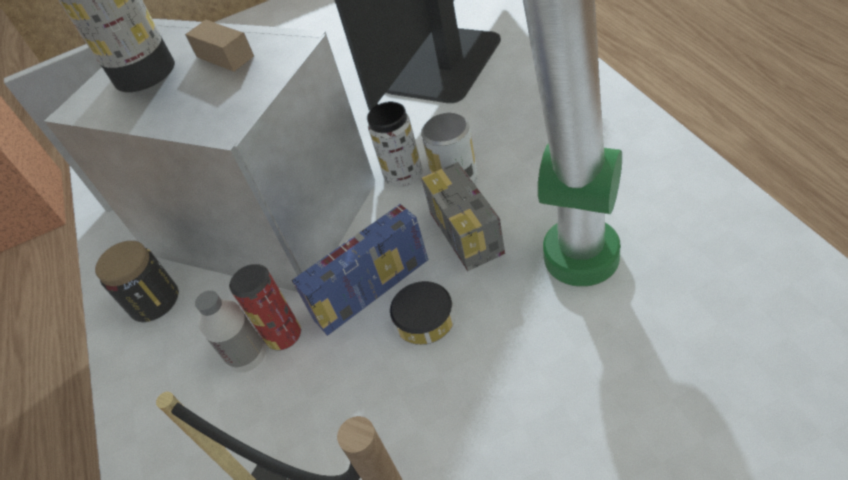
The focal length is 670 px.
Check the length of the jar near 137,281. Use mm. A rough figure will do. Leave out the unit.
123
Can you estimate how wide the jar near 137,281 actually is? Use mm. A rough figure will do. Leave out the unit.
80
